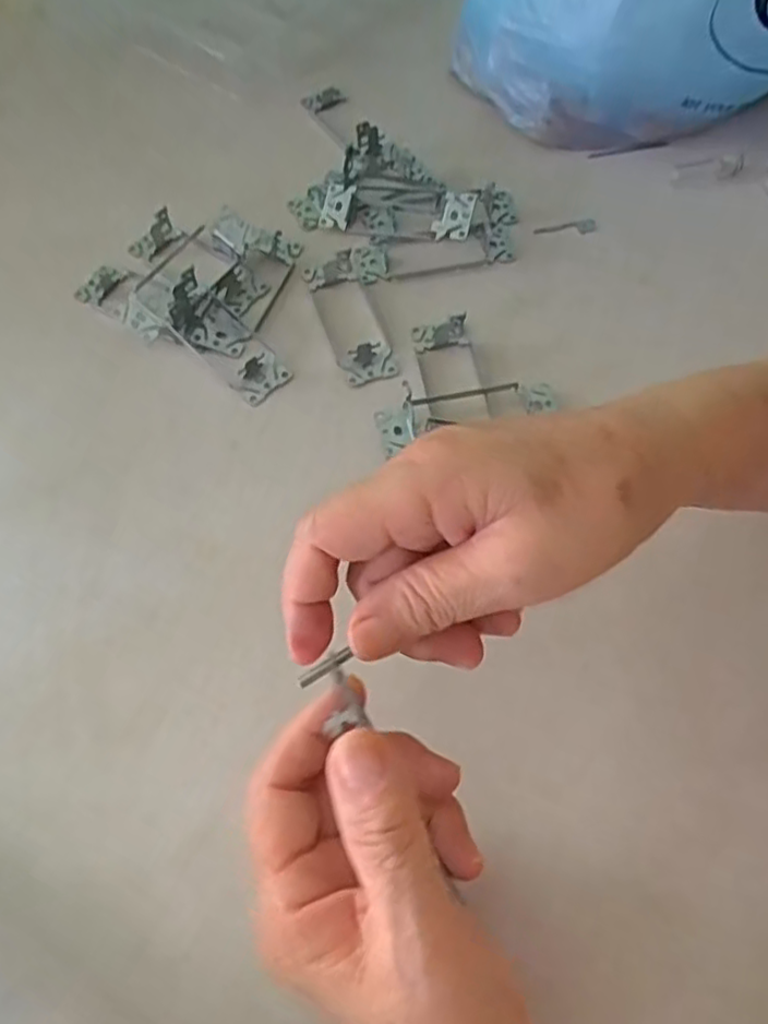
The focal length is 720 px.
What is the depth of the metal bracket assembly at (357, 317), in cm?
45.7
